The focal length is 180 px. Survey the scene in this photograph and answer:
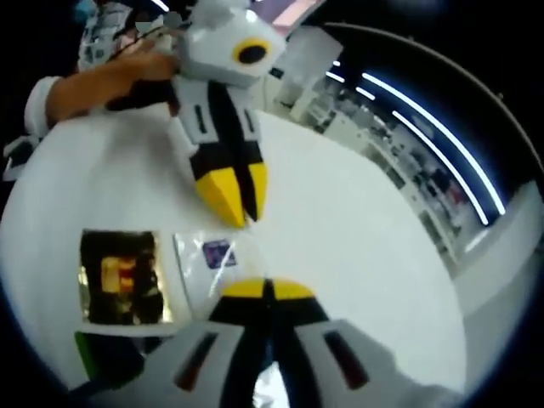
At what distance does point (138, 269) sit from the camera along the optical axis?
82 mm

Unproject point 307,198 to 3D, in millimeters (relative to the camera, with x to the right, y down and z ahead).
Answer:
(49, -3, 231)

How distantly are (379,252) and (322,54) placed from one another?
4.78 metres

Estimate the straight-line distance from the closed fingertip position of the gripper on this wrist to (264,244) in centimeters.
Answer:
3.2

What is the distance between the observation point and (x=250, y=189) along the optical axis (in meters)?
0.14

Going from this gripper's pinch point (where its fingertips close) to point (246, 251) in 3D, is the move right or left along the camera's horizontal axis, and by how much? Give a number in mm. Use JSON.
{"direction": "left", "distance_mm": 29}

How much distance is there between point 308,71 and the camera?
343.3 cm

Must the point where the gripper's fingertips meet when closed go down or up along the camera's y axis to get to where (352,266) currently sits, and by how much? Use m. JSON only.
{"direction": "down", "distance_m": 0.021}

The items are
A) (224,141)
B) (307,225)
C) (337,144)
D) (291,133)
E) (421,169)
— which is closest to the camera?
(224,141)

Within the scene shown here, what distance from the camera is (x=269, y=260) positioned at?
0.459 feet

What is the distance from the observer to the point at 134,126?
0.17 metres

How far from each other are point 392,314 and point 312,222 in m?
0.17

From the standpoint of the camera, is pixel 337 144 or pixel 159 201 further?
pixel 337 144

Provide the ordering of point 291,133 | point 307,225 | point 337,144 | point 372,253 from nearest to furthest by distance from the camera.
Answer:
point 307,225 < point 372,253 < point 291,133 < point 337,144

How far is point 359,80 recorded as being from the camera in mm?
3551

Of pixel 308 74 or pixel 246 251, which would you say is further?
pixel 308 74

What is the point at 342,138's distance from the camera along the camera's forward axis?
7.778 ft

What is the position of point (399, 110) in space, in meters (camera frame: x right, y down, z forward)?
(3.371, -2.336, 3.255)

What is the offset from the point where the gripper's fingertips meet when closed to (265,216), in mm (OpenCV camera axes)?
(-16, -40, 45)

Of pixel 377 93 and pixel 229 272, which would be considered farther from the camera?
pixel 377 93

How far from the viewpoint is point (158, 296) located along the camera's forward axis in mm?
79

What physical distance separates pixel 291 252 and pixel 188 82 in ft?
0.56

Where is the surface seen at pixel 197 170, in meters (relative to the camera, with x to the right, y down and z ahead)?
(-0.051, -0.022, 0.118)

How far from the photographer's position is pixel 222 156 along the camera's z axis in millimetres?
122

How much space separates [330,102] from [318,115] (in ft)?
1.11

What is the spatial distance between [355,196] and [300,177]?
0.471 feet

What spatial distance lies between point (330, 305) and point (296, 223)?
0.09 metres
